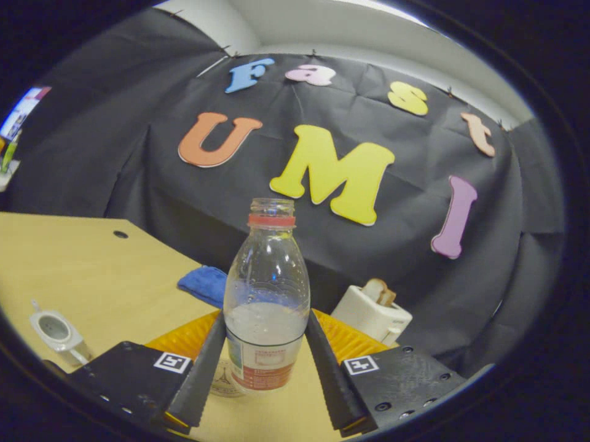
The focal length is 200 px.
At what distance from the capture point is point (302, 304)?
4.39 inches

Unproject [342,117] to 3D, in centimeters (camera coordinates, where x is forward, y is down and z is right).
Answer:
(67.1, -46.4, 20.0)

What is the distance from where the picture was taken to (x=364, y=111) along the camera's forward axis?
668 mm

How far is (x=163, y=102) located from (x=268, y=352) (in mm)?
1346

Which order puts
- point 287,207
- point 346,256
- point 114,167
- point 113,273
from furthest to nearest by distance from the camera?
point 114,167 → point 346,256 → point 113,273 → point 287,207

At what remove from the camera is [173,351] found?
64mm

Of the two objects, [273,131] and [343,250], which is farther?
[273,131]

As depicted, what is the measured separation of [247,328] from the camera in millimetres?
99

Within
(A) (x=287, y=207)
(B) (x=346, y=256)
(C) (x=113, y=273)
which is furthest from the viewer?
(B) (x=346, y=256)

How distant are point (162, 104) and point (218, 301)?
122.7cm

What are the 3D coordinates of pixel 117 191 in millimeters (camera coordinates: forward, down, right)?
(725, -192, -944)

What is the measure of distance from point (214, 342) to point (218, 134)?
88.7cm

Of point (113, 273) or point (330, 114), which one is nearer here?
point (113, 273)

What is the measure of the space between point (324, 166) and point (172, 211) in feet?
2.027

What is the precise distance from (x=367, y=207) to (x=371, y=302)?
328mm

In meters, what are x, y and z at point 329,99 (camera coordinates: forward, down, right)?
(0.699, -0.601, 0.169)

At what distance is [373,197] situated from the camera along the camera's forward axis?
1.941 feet

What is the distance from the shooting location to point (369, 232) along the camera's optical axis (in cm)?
57.8

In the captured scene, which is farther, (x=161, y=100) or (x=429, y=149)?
(x=161, y=100)

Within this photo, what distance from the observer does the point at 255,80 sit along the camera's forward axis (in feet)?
2.670

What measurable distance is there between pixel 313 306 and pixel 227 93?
1217mm

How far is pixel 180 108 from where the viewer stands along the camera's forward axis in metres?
0.805

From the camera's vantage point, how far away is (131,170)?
739mm
